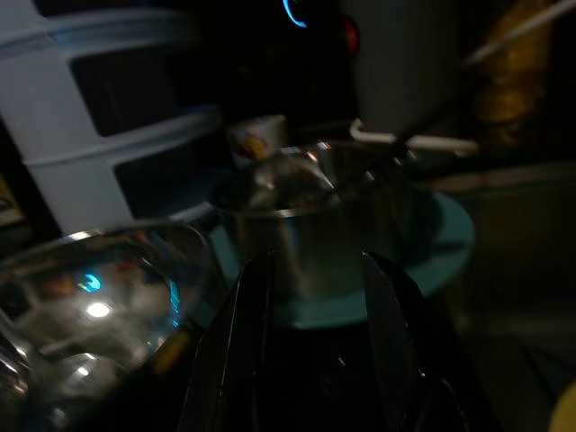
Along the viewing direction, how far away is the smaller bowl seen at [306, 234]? 21.2 cm
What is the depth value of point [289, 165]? 32.8 cm
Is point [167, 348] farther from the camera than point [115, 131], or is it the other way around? Point [115, 131]
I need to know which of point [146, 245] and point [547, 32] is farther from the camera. Point [547, 32]
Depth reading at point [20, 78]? 33.4 cm
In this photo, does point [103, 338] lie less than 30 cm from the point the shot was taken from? Yep
